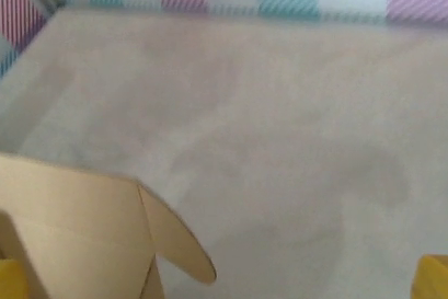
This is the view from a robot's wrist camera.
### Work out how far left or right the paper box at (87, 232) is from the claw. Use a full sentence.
The left/right displacement of the paper box relative to the tool tip is 0.072 m to the left.

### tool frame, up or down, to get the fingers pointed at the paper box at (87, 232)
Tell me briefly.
Move down.

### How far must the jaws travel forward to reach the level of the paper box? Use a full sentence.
The axial distance from the jaws to the paper box is 0.120 m.

